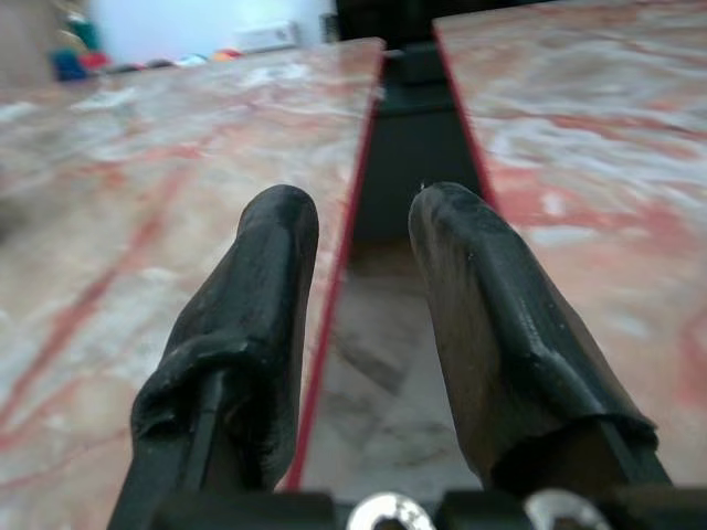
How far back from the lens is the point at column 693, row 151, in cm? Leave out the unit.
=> 31.1
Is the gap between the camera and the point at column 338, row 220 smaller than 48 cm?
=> yes
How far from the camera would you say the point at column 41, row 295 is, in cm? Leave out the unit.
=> 27.4
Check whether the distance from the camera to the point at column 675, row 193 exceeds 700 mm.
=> no
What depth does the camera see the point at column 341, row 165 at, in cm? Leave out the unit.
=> 38.9
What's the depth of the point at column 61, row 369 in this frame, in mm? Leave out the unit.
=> 218
